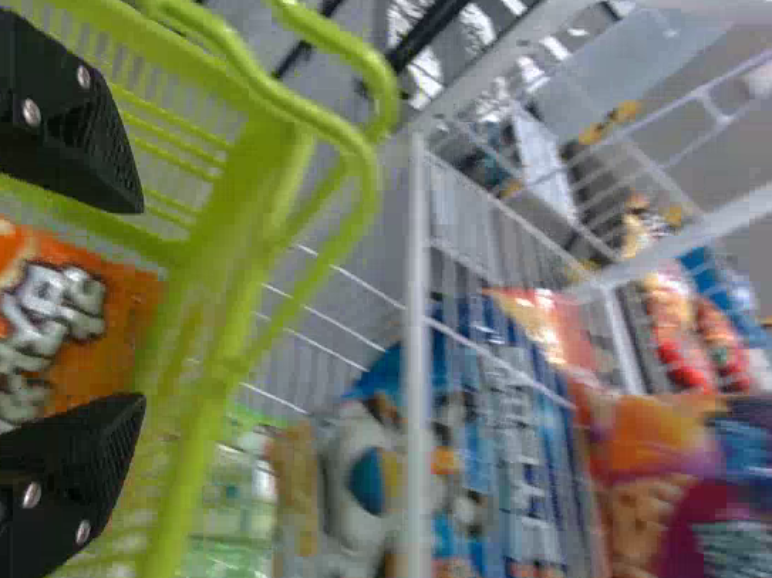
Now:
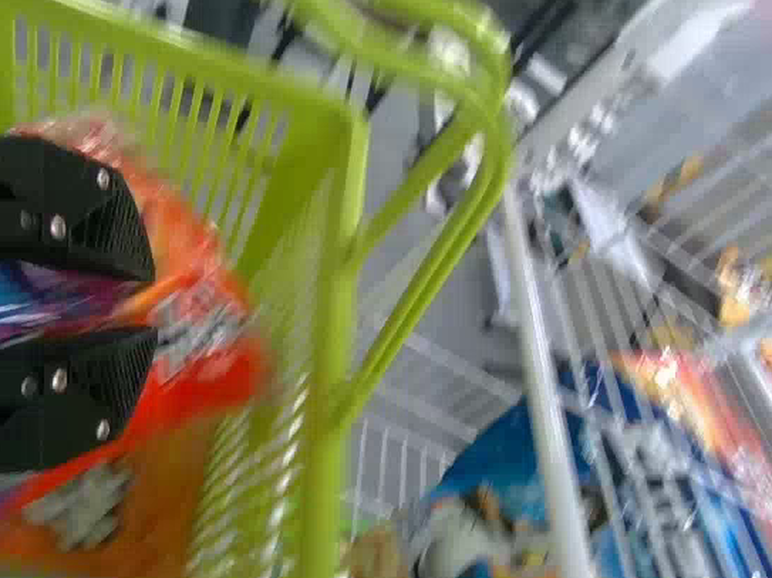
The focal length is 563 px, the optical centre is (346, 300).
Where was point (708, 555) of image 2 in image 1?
[542, 442]
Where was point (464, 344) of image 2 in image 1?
[398, 269]
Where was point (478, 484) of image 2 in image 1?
[377, 389]
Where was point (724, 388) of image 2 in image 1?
[582, 319]
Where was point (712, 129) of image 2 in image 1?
[648, 76]
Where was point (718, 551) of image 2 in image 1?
[548, 441]
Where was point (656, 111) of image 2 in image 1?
[600, 52]
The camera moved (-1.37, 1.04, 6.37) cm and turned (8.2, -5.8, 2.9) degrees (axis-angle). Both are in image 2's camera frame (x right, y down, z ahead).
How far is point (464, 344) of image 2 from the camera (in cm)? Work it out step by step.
Same point in image 1: (398, 269)
Lens distortion: small
Corrected for the turn = (398, 269) rotated by (-8.2, 5.8, -2.9) degrees = (457, 346)
Parallax in x = 457 - 464 = -7 px, too small to triangulate
Estimated depth ≈ 194.9 cm
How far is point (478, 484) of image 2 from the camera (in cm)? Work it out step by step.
Same point in image 1: (377, 389)
Lens distortion: small
Corrected for the turn = (377, 389) rotated by (-8.2, 5.8, -2.9) degrees = (444, 472)
Parallax in x = 444 - 478 = -34 px
Pixels from centre = 444 - 346 = 98 px
Depth = (focal length × move right - pixels from centre × move ahead) / parallax = (563 × (-1.37) - 98 × 6.37) / (-34) = (-771.31 - 624.26) / (-34) = -1395.57 / (-34) = 41.0 cm
